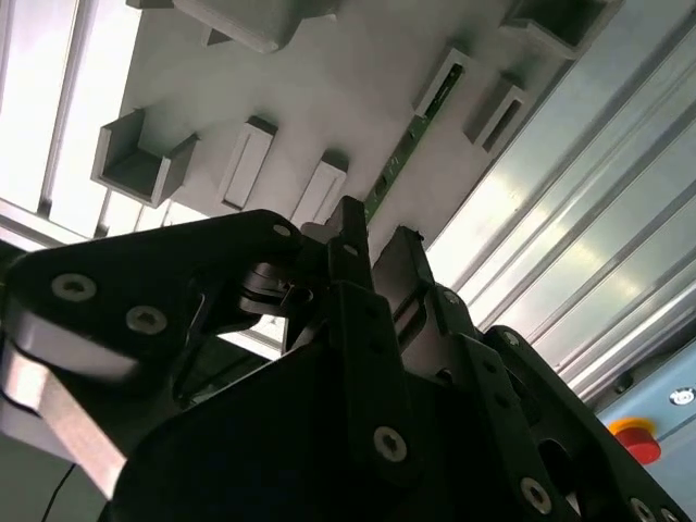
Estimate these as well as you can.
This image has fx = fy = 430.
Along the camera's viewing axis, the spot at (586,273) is 11.7 in out.
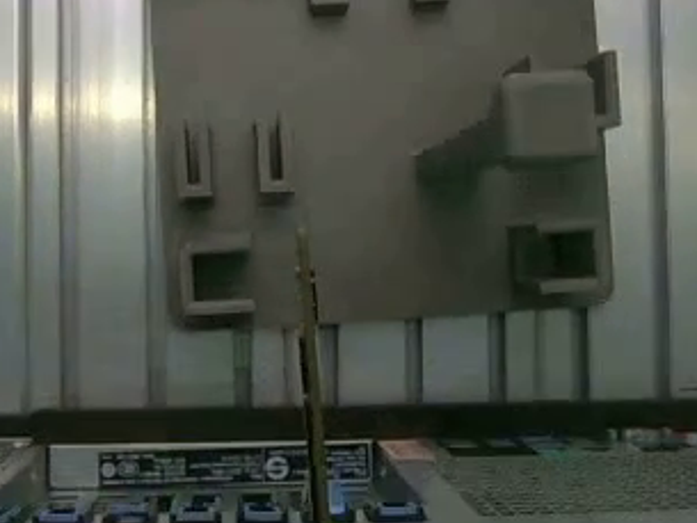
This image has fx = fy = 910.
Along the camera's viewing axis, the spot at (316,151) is 16.3 in out.
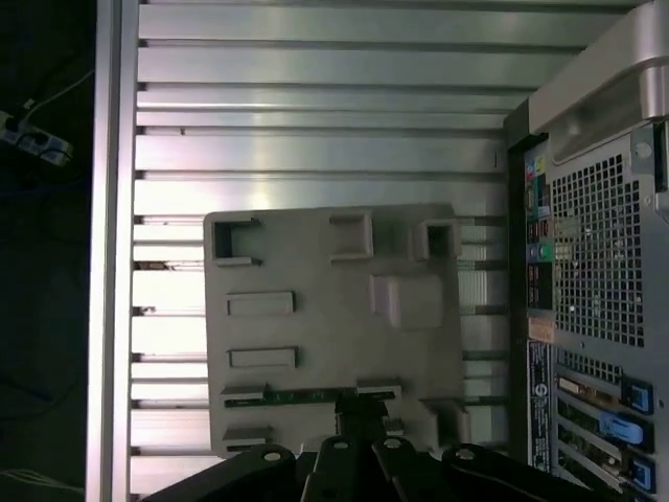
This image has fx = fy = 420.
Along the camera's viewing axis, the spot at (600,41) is 9.2 in out.
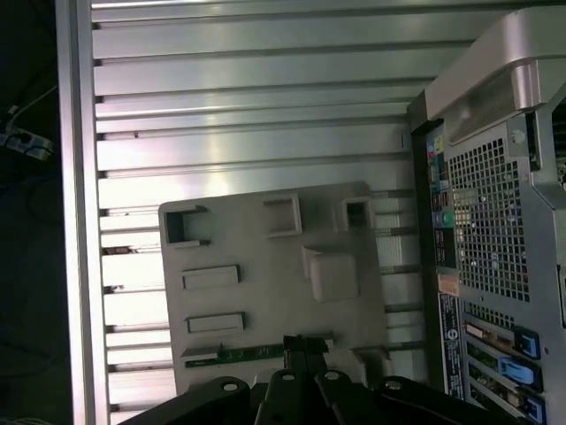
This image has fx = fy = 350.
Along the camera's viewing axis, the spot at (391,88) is 14.6 in out.
